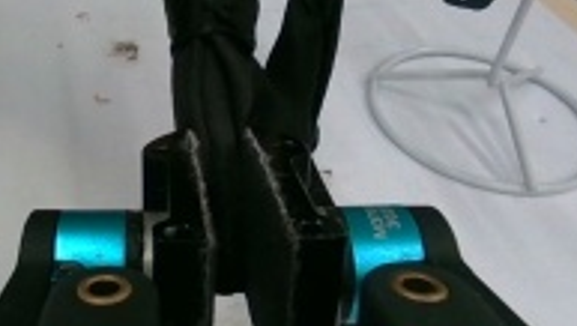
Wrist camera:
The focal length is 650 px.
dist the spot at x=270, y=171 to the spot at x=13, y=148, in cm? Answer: 28.4 centimeters.
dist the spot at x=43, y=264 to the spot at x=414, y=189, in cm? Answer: 30.5 centimeters.
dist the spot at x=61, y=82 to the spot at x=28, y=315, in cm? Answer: 33.7 centimeters.
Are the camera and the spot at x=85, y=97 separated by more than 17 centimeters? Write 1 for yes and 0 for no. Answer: 1
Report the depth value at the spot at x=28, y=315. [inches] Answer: 2.7 inches.
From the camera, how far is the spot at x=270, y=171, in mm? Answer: 89 millimeters.
